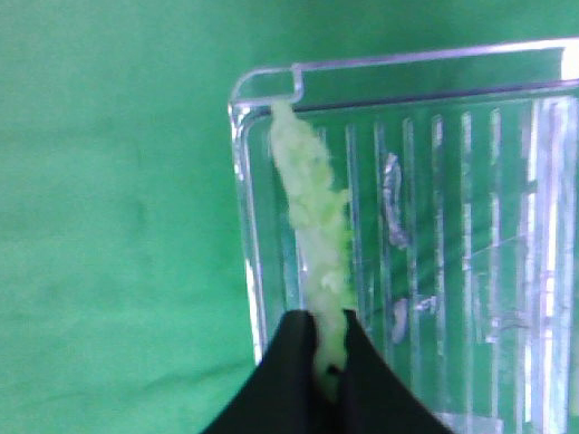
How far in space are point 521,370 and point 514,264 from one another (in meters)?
0.048

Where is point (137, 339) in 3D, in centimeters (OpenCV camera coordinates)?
(-6.2, 5.0, 23.0)

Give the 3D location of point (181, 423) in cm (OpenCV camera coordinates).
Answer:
(-4.6, 8.8, 24.0)

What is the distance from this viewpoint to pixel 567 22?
0.198 meters

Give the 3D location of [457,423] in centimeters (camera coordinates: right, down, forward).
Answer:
(7.3, 8.9, 23.9)

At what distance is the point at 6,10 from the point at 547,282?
0.229 m

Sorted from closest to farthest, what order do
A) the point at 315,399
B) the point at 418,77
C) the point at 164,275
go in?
the point at 315,399
the point at 418,77
the point at 164,275

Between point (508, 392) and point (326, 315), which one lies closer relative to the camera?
point (326, 315)

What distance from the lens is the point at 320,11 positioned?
0.645 ft

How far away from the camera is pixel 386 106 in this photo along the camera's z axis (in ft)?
0.672

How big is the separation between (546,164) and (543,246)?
34 mm

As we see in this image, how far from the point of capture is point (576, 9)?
0.644 ft

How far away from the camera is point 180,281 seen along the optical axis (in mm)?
224

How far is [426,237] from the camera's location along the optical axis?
0.219 meters

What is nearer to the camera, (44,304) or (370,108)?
(370,108)

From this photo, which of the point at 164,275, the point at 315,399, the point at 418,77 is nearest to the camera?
the point at 315,399

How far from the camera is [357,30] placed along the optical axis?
0.198m

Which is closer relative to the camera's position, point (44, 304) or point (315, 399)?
point (315, 399)

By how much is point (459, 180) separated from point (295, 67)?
0.077m

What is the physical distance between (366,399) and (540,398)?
19.0 cm

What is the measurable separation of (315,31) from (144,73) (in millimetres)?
64

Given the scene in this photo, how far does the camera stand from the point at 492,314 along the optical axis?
228 millimetres

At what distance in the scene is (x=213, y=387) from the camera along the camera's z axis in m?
0.236
